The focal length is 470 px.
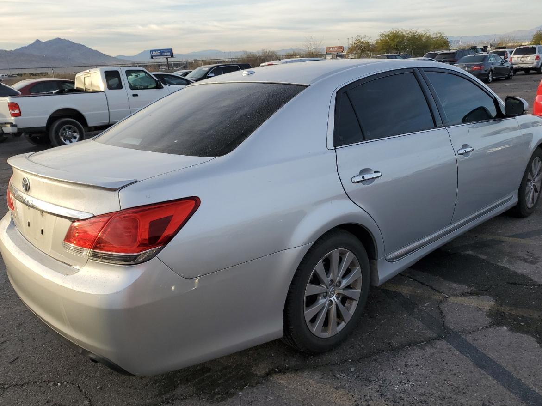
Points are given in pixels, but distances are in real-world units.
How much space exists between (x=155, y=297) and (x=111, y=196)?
476 mm

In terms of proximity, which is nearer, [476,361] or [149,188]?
[149,188]

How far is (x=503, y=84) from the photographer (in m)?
23.4

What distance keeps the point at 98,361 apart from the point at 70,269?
446 millimetres

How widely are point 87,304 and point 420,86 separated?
9.09 feet

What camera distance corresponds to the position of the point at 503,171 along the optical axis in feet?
13.7

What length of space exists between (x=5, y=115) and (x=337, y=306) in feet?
31.9

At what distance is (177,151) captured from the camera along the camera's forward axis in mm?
2576

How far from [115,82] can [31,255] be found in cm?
983

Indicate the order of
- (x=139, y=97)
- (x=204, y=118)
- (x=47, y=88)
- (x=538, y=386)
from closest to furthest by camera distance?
(x=538, y=386) < (x=204, y=118) < (x=139, y=97) < (x=47, y=88)

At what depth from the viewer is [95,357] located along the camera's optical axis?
214 cm

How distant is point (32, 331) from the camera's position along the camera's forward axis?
3.19 m

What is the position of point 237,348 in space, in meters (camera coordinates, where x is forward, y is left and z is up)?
(2.36, 0.17, -0.74)

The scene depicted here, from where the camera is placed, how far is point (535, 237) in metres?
4.44

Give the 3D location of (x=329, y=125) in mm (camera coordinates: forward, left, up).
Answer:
(2767, -343, 456)

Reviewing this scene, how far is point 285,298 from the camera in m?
2.46

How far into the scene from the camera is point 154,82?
40.0 ft

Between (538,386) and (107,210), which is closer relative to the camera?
(107,210)

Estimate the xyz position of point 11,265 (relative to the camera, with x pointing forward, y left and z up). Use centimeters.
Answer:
(260, 144, -35)

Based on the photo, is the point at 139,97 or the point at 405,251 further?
the point at 139,97

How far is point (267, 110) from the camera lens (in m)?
2.71

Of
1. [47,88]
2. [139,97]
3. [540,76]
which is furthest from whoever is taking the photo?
[540,76]

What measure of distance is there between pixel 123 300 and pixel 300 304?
979 mm
